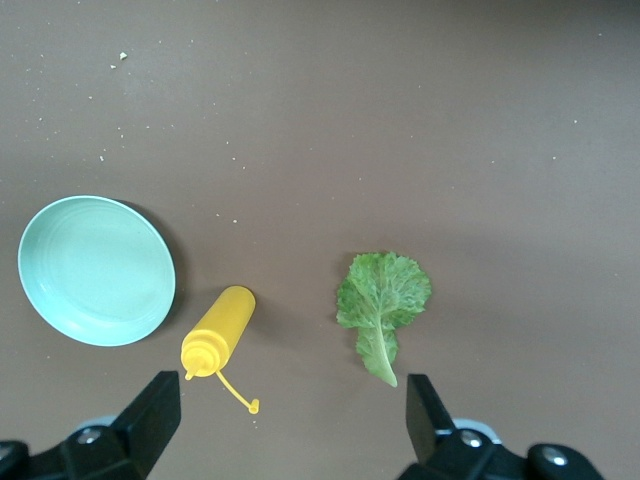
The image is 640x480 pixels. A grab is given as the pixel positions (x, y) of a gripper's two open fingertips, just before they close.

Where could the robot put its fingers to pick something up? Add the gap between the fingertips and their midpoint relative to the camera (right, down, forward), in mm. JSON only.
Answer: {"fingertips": [[139, 270], [191, 243]], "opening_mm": 80, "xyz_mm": [-200, 19, 489]}

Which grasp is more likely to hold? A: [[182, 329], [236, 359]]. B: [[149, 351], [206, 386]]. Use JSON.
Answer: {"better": "A", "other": "misses"}

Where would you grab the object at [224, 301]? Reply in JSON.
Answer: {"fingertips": [[181, 324], [239, 359]]}

